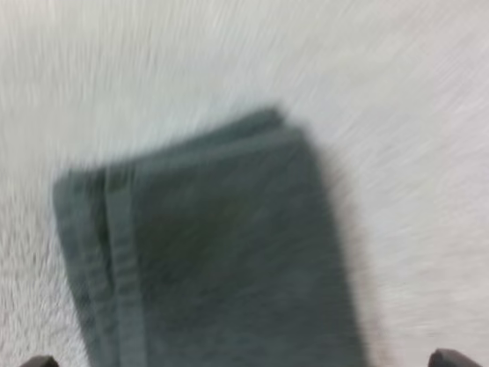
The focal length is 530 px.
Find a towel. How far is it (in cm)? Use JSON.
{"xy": [203, 258], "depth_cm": 28.4}
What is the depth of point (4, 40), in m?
0.299
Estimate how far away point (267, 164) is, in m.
0.292
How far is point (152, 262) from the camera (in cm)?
28.4
